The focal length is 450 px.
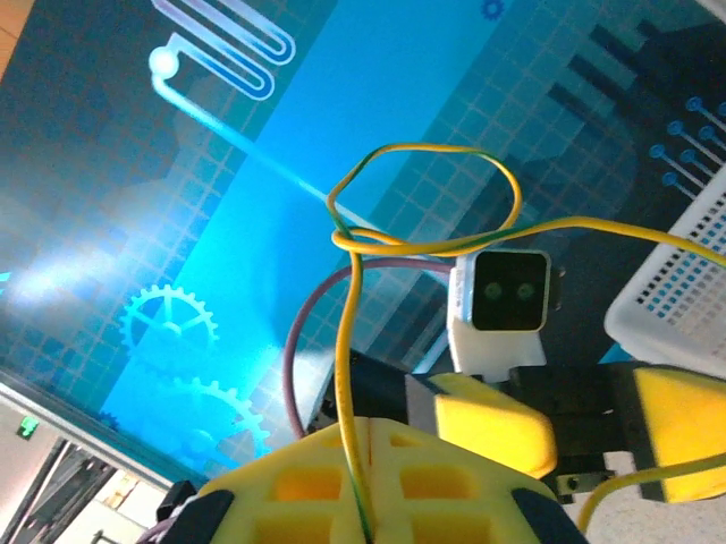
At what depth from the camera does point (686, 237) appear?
0.502 metres

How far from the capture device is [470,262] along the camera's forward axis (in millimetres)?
227

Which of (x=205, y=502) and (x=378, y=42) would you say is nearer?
(x=205, y=502)

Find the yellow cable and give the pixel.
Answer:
(345, 330)

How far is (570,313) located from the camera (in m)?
0.656

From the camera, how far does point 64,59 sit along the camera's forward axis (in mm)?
599

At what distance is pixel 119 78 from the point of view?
603mm

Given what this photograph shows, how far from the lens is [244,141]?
2.022 ft

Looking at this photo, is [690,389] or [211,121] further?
[211,121]

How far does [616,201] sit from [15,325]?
92.3 cm

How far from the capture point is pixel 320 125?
0.609 metres

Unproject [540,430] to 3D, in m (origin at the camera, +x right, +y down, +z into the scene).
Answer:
(0.052, 0.046, 0.132)

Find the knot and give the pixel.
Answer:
(346,239)

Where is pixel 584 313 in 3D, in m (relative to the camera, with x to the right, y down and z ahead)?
(0.326, 0.055, 0.655)

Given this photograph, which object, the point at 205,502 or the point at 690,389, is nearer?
the point at 205,502

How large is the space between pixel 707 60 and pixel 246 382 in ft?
2.581

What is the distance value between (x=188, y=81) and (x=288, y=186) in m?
0.194

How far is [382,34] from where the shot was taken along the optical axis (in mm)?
582

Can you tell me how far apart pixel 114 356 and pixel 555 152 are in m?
0.727
